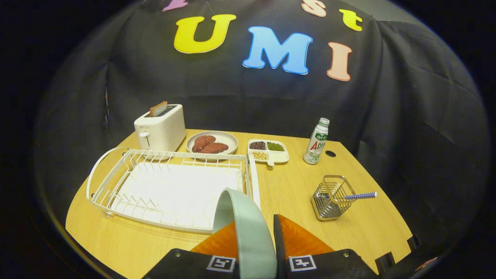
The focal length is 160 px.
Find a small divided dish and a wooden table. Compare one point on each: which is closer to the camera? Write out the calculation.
Small divided dish: at (268, 150), depth ≈ 60.3 cm
Wooden table: at (290, 193), depth ≈ 43.6 cm
Comparison: 43.6 < 60.3
Answer: wooden table
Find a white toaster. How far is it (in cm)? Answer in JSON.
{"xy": [161, 128], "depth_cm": 39.5}
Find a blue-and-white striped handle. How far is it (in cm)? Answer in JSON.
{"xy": [360, 196], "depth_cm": 29.0}
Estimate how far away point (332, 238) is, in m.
0.293
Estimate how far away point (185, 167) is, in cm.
45.9
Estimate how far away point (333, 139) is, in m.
0.969
